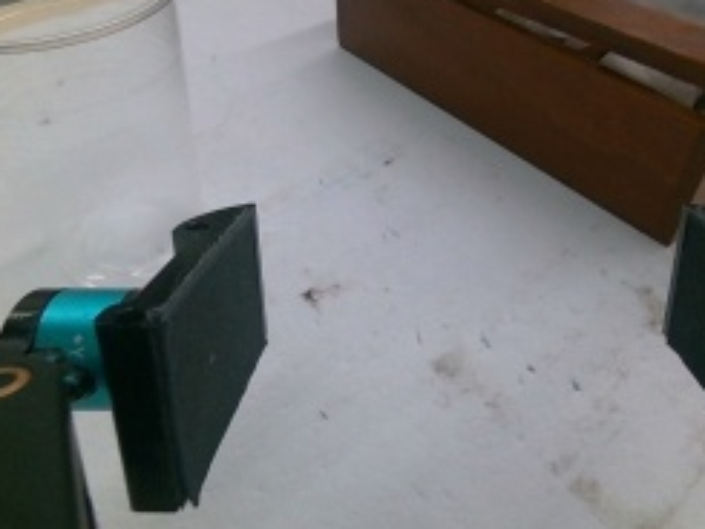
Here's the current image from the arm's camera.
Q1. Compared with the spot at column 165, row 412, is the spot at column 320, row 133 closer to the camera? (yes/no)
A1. No.

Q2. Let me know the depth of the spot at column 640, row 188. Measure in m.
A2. 0.215 m.

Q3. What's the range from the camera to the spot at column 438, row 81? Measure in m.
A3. 0.273 m.

